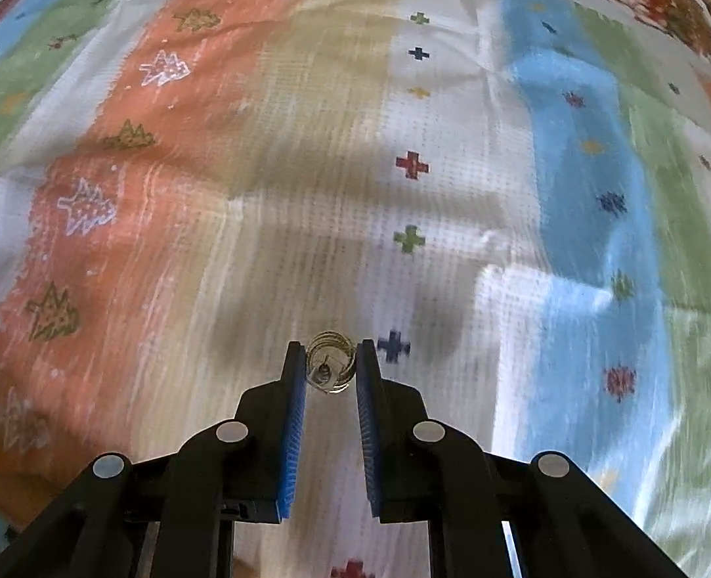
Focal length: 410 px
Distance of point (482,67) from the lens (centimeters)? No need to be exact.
About 27 centimeters.
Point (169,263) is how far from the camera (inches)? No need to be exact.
About 8 inches.
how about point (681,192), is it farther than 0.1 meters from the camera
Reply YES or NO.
YES.
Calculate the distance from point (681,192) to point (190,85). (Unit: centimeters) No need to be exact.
About 41 centimeters.
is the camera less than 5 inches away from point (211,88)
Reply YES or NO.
NO.
